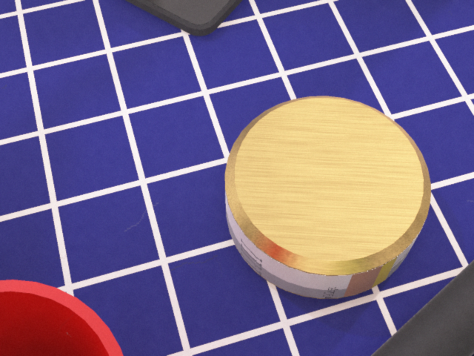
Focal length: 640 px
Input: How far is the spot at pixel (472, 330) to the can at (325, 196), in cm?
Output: roughly 7.4 cm
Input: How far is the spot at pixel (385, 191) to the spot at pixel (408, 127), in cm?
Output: roughly 7.0 cm
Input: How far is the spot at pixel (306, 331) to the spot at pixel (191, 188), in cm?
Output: roughly 8.4 cm
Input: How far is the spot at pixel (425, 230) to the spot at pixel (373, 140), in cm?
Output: roughly 5.1 cm
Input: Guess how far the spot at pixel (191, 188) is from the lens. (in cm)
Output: Its depth is about 30.0 cm.
